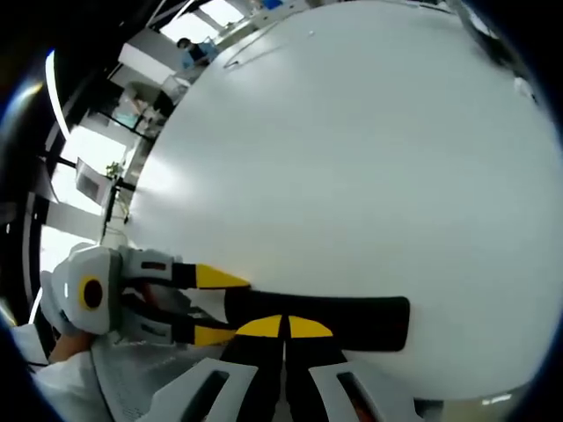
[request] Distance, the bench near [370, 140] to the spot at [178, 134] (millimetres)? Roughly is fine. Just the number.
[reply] 529
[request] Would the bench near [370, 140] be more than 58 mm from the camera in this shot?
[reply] yes
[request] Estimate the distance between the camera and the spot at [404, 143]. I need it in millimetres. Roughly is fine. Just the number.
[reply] 124
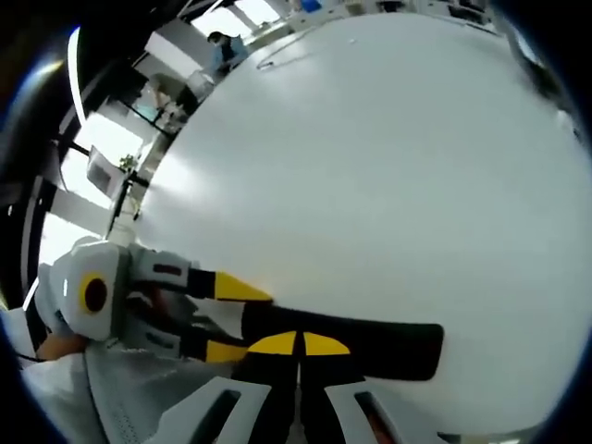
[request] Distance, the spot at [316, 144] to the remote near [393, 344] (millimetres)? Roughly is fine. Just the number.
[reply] 203
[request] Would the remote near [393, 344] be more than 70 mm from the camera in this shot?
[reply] yes
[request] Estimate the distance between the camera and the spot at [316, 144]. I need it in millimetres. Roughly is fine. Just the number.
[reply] 200
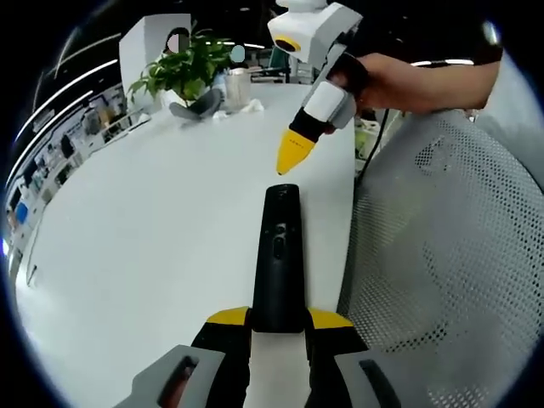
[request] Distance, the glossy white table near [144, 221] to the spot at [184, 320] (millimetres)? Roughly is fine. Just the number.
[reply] 143
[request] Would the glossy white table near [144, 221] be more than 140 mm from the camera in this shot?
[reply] yes
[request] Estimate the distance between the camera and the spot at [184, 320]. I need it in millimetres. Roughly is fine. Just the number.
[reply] 114
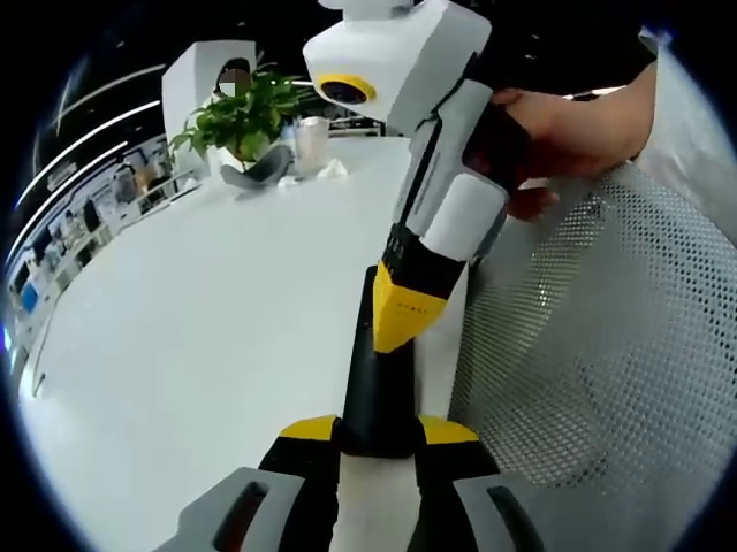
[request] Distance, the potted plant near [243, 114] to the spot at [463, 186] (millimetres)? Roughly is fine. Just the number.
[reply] 596
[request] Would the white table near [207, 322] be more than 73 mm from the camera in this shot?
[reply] yes
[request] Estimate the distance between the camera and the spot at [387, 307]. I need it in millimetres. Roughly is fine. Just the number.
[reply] 101
